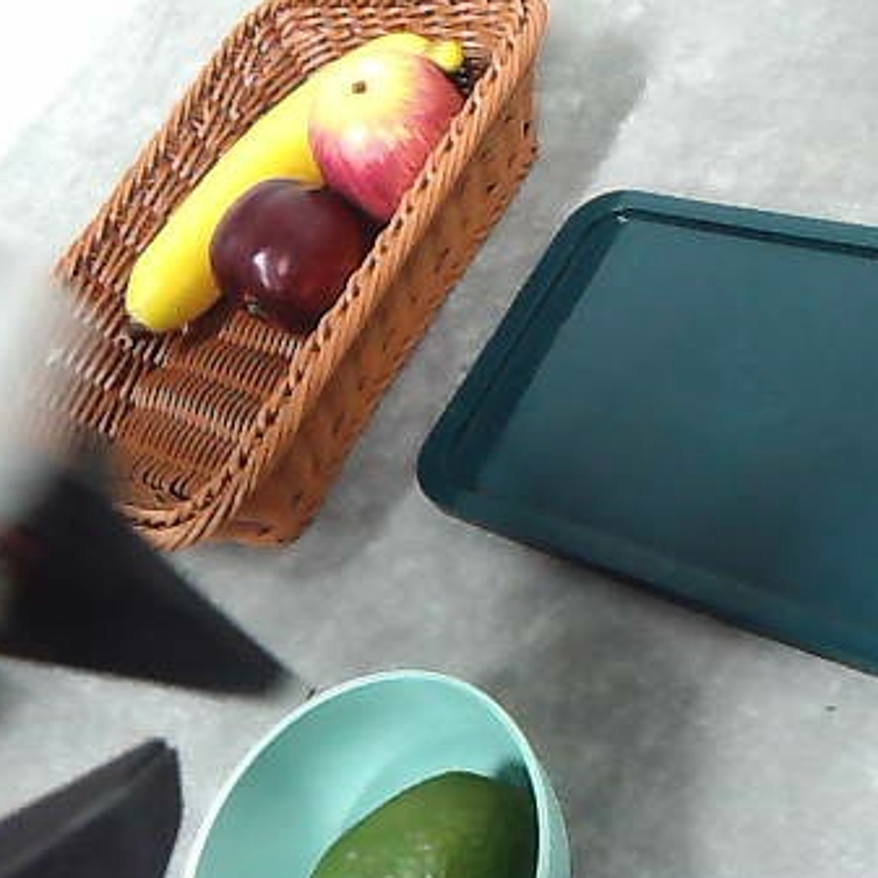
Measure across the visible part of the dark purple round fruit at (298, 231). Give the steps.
Real size ~ 6.1 cm
Edge pixels: (248, 307), (326, 190)
Size in the image = sqrt((326 - 248)**2 + (307 - 190)**2) = 141 px
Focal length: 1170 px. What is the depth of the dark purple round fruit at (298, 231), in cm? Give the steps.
Distance = focal length * real size / size in the image = 1170 * 6.1 / 141 = 50.6 cm
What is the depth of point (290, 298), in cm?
49.6
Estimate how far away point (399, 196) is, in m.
0.500
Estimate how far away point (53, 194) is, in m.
0.712
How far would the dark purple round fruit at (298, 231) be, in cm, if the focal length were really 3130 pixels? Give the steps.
Distance = focal length * real size / size in the image = 3130 * 6.1 / 141 = 135.4 cm
